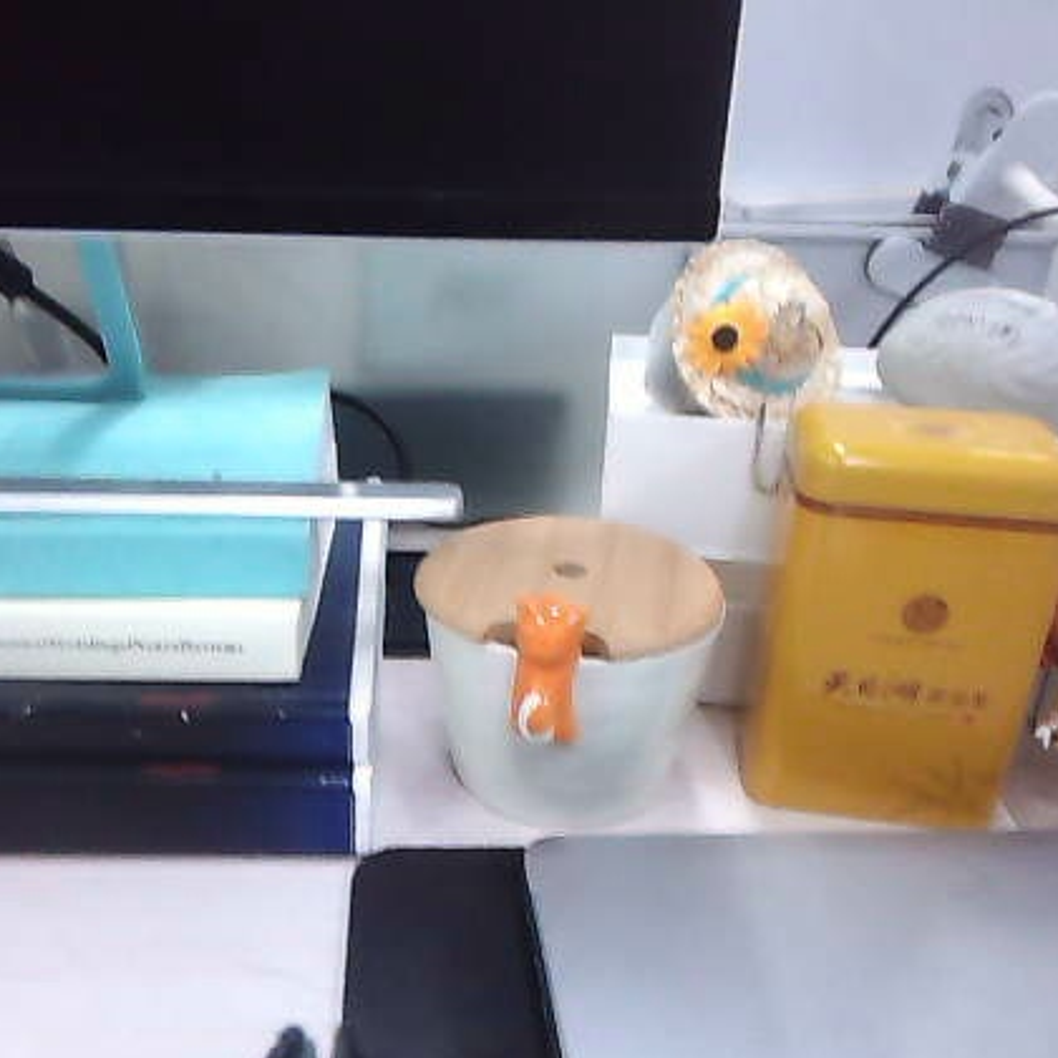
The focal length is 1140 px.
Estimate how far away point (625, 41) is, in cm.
37.3
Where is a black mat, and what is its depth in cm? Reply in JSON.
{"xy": [437, 1011], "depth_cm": 31.3}
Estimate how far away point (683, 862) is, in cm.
34.1
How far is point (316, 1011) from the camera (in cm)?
31.5
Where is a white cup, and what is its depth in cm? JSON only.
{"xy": [568, 671], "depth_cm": 33.8}
